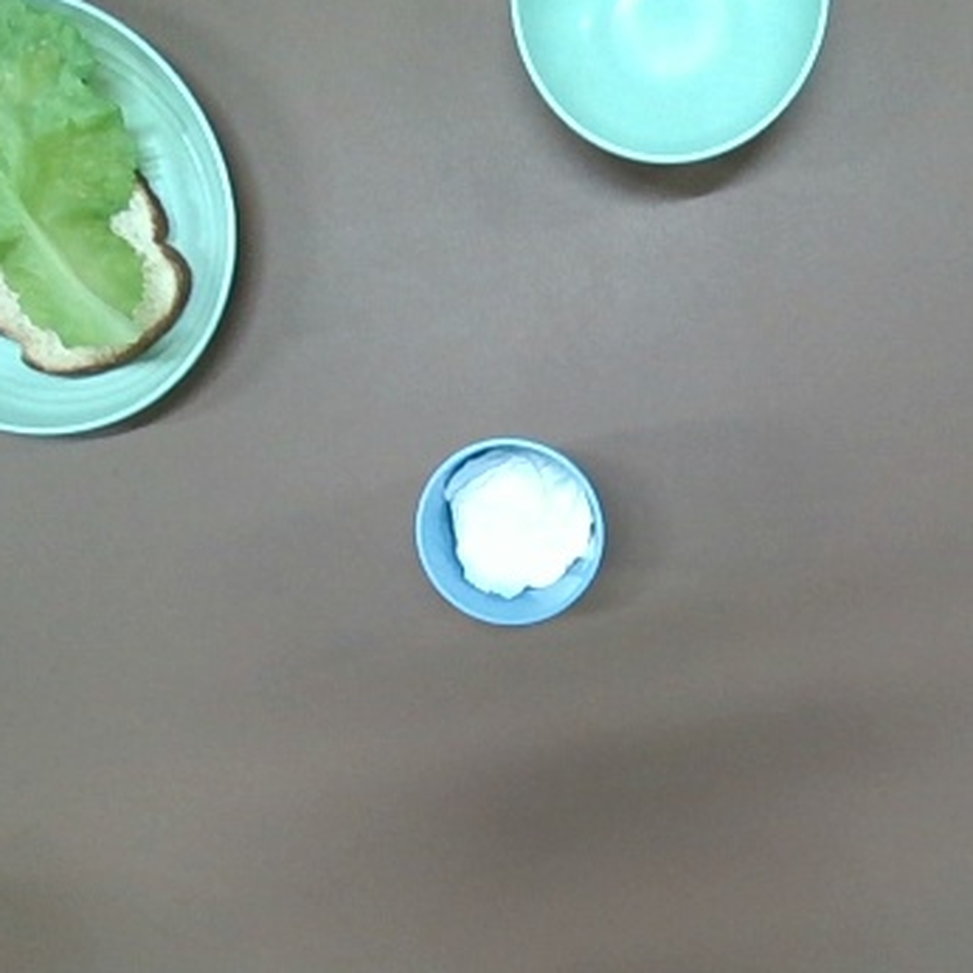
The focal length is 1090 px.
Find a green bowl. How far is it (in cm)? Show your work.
Position in the image: (667, 49)
Edge pixels: (521, 50), (816, 50)
Size in the image = 816 − 521 = 295 px
Actual size ≈ 12.6 cm
Distance from the camera = focal length × actual size / size in the image = 1090 × 12.6 / 295 = 46.6 cm
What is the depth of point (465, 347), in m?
0.532
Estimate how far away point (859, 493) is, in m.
0.549
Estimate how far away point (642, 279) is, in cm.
52.6
